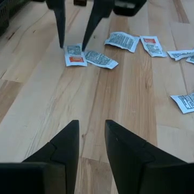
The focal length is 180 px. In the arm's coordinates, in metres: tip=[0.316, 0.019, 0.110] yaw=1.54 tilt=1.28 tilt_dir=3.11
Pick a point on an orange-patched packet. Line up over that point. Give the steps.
Orange-patched packet: pixel (75, 55)
Where the gripper would land: (87, 189)
Offset right in the picture ≈ -0.013 m
Offset up in the picture ≈ 0.199 m
Picture right, in the arm's axes = (cos(yaw), sin(yaw)) = (cos(1.54), sin(1.54)) = (0.031, 1.000)
Picture up, in the arm's axes = (-sin(yaw), cos(yaw)) = (-1.000, 0.031)
Move = offset right * picture right + offset up * picture up = -0.013 * (0.031, 1.000) + 0.199 * (-1.000, 0.031) = (-0.199, -0.007) m
New position = tip + move = (0.316, 0.019) + (-0.199, -0.007) = (0.117, 0.012) m
Distance to move = sqrt((-0.199)^2 + (-0.007)^2) = 0.199 m
Lined up before the move (within 0.02 m)? 0.199 >= 0.02, so no
